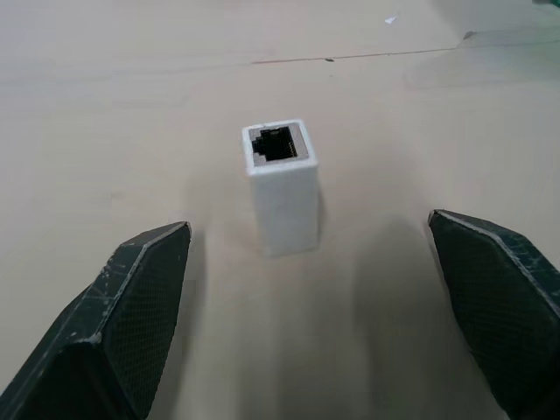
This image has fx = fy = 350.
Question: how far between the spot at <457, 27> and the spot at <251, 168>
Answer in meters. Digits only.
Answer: 0.194

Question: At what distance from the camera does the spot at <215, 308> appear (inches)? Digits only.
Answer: 3.8

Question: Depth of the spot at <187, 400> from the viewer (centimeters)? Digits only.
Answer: 8.1

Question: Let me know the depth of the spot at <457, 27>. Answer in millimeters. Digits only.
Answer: 206

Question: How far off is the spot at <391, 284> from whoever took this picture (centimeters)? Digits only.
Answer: 9.7

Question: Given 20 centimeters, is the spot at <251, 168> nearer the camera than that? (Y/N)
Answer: Y.

